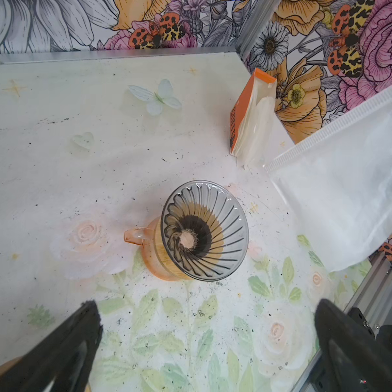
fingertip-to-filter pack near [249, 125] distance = 0.424 m
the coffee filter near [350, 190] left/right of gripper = right
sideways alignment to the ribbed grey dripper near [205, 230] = 0.002 m to the left
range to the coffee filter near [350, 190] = 0.183 m
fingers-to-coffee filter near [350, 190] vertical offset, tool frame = 0.005 m up
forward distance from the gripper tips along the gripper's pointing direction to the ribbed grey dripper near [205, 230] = 0.195 m
